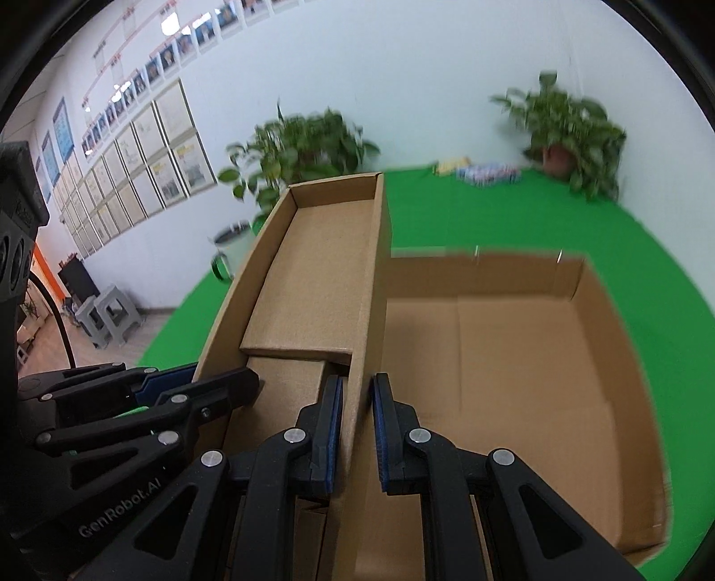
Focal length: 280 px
Q1. So how far is the long narrow cardboard box at pixel column 313, row 277 from the pale green mug at pixel column 233, row 250 in cm?
A1. Roughly 34.3cm

Q2. Find the distance between the pale green mug at pixel column 233, row 250 and the camera. [cm]
A2. Roughly 43.9cm

Q3. How far is point column 511, row 156 located from point column 530, row 430 in cm?
A3. Roughly 97.2cm

Q4. Is point column 530, row 430 farther from the camera than the long narrow cardboard box at pixel column 313, row 277, or is it the other way around?
A4. Point column 530, row 430

Q5. Of point column 511, row 156 and point column 199, row 267, which is a longer way from the camera?
A5. Point column 199, row 267

Q6. Determine the distance from point column 231, row 404 to point column 410, row 318. [cm]
A6. Roughly 26.6cm

Q7. How much distance separates the camera from point column 231, row 404 in cm?
A7. Roughly 11.7cm

